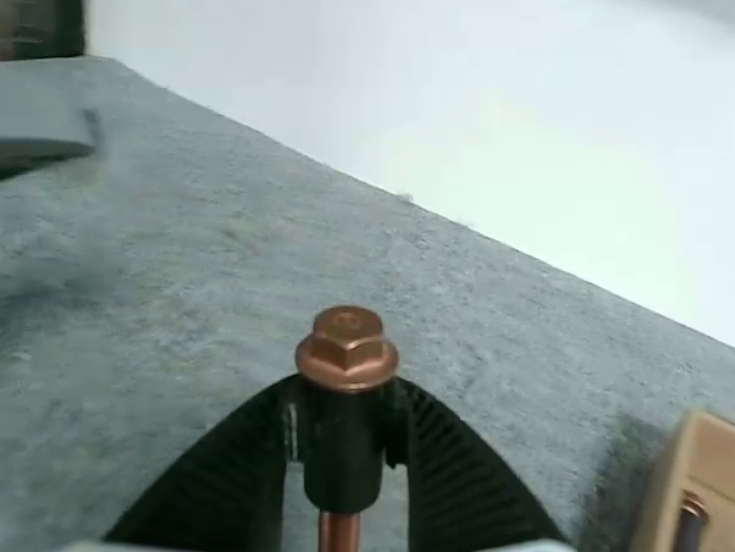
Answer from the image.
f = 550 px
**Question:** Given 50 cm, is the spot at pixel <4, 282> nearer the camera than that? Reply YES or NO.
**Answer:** YES

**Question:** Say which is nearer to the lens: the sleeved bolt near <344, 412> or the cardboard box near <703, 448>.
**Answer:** Of the two, the sleeved bolt near <344, 412> and the cardboard box near <703, 448>, the one nearest the camera is the sleeved bolt.

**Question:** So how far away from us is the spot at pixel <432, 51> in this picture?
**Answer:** The range from the camera to the spot at pixel <432, 51> is 45.2 cm.

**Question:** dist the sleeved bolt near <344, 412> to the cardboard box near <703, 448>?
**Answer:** The distance of the sleeved bolt near <344, 412> from the cardboard box near <703, 448> is about 24.5 cm.

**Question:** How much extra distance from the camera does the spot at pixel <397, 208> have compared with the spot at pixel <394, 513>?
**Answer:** Along the optical axis, the spot at pixel <397, 208> is offset behind the spot at pixel <394, 513> by 25.9 cm.

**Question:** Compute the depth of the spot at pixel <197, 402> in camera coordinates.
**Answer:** The distance from the camera to the spot at pixel <197, 402> is 26.4 cm.

